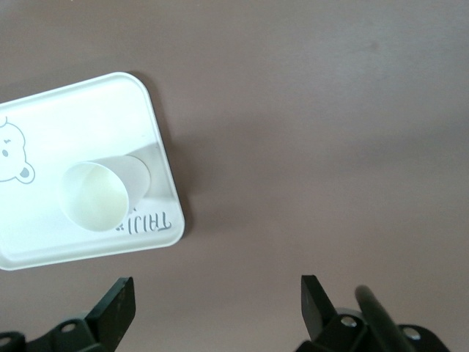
Question: Quick question: the printed bear or the cup, which is farther from the gripper's fingertips?
Answer: printed bear

Question: Please indicate whether the cream bear-printed tray at 98,117 is to the left or right of the robot's gripper in the image.
Answer: left

Question: If the cream bear-printed tray at 98,117 is your reference, is the cup up or down in this image?
Answer: down

